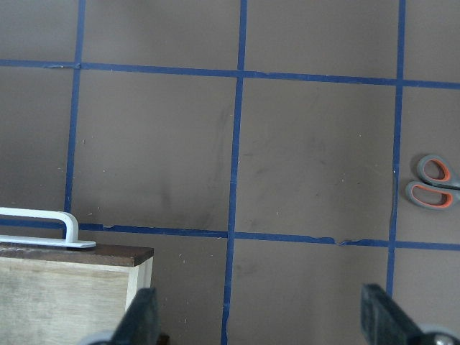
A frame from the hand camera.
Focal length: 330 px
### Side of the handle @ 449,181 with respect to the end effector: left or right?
right

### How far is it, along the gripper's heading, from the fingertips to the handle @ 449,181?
roughly 13.0 in

